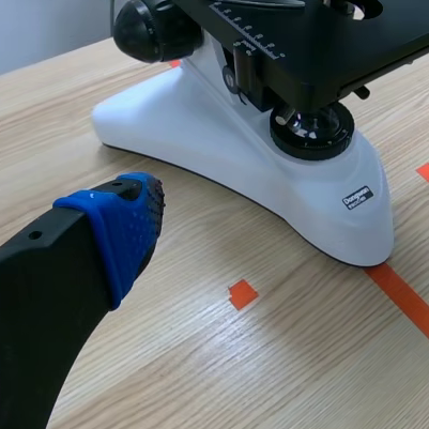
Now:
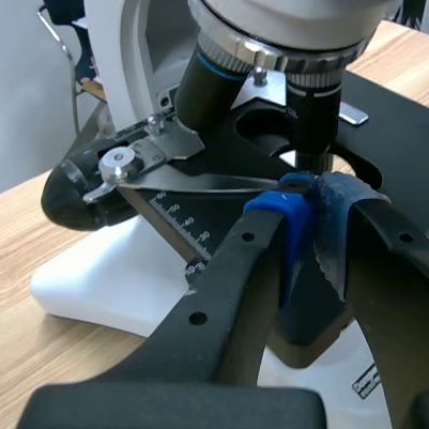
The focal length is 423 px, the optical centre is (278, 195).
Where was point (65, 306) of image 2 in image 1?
[120, 134]
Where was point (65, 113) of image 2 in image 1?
[102, 17]
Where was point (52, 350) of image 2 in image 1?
[106, 171]
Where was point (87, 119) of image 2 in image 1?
hidden
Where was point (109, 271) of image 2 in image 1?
[157, 108]
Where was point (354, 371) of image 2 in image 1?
[347, 190]
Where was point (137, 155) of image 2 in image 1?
out of view
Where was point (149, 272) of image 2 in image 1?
[189, 110]
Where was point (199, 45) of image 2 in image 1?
out of view
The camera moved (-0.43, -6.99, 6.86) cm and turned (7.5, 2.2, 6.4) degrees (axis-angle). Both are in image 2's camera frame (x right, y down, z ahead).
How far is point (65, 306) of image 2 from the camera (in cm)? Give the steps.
In image 1: (120, 134)
Lens distortion: small
With the camera's turn undone = (120, 134) rotated by (-7.5, -2.2, -6.4) degrees = (100, 208)
Parallax in y = 208 - 306 = -98 px
Pixels from centre = 208 - 195 = 13 px
Depth = (focal length × move down - pixels from centre × move ahead) / parallax = (423 × (-6.99) - 13 × 6.86) / (-98) = (-2956.77 - 89.18) / (-98) = -3045.95 / (-98) = 31.1 cm
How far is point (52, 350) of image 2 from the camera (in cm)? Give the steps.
In image 1: (106, 171)
Lens distortion: small
With the camera's turn undone = (106, 171) rotated by (-7.5, -2.2, -6.4) degrees = (87, 247)
Parallax in y = 247 - 350 = -103 px
Pixels from centre = 247 - 195 = 52 px
Depth = (focal length × move down - pixels from centre × move ahead) / parallax = (423 × (-6.99) - 52 × 6.86) / (-103) = (-2956.77 - 356.72) / (-103) = -3313.49 / (-103) = 32.2 cm
